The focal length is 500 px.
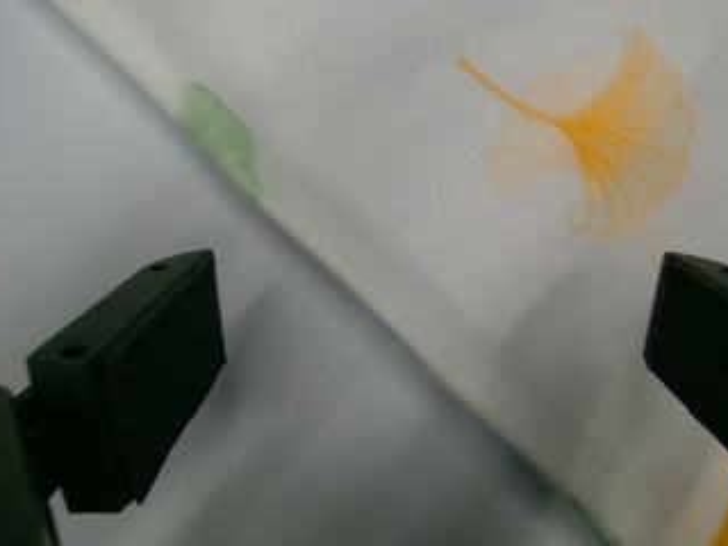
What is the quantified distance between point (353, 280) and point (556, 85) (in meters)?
0.084

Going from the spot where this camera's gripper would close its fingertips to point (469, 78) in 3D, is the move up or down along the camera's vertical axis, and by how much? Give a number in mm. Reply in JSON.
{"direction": "up", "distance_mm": 58}

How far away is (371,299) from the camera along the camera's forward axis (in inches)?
5.10

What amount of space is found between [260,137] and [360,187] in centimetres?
3.0

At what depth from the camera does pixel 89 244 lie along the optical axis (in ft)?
0.421

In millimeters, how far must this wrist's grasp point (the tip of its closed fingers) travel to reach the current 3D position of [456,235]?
28

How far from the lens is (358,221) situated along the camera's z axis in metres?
0.133

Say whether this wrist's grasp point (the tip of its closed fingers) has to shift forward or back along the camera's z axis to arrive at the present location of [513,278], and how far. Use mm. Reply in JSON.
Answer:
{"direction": "forward", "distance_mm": 23}

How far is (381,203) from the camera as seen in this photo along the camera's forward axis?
13.4 cm

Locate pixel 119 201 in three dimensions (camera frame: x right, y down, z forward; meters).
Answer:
(-0.062, -0.018, 0.130)

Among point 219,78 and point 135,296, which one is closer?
point 135,296

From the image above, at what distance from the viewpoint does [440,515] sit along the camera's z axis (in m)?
0.123

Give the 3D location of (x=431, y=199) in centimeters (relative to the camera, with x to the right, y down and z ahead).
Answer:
(1.9, -2.0, 13.5)

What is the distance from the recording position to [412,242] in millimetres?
133

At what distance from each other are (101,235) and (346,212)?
0.062 m

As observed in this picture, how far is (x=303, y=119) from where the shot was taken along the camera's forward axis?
0.136 m

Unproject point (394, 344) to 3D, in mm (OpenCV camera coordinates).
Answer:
(8, 19, 128)

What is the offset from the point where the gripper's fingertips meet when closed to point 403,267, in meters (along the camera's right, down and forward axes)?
(-0.007, -0.004, 0.022)

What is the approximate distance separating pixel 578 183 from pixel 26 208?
0.147 m

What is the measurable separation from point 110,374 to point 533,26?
14.5cm

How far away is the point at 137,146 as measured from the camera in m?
0.132

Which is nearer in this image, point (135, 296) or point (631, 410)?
point (135, 296)

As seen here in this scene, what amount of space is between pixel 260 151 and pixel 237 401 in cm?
6.5

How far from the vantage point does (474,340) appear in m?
0.130
